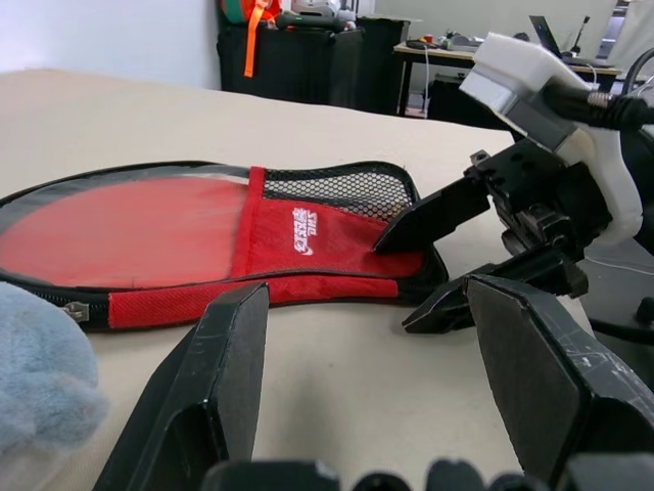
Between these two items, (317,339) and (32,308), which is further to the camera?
(317,339)

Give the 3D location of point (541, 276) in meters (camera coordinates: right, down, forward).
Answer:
(0.087, 0.012, 0.164)

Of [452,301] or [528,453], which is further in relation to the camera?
[452,301]

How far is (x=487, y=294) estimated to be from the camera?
0.096 metres

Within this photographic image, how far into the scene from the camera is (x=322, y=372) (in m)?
0.170

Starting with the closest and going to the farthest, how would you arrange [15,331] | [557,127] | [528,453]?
[528,453], [15,331], [557,127]

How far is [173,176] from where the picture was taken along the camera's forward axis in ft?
0.992

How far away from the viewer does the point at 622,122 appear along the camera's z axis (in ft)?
0.408

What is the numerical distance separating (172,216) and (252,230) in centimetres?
5.8

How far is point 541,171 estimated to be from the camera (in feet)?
0.587

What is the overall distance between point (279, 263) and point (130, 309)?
76mm

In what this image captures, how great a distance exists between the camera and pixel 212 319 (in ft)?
0.251

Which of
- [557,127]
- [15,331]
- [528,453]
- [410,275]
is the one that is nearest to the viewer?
[528,453]

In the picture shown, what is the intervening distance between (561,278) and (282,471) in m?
0.153

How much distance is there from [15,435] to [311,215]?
0.597 feet

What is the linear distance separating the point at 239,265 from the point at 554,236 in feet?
0.486

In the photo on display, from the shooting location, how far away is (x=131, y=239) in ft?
0.751

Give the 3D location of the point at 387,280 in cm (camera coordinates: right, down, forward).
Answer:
(3.2, 1.8, 21.2)

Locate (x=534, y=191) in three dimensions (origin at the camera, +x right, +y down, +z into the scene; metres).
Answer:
(0.092, -0.025, 0.178)

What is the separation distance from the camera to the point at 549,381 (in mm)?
67

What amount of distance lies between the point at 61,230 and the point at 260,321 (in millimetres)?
191

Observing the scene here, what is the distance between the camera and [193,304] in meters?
0.184

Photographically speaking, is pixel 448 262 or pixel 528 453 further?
pixel 448 262
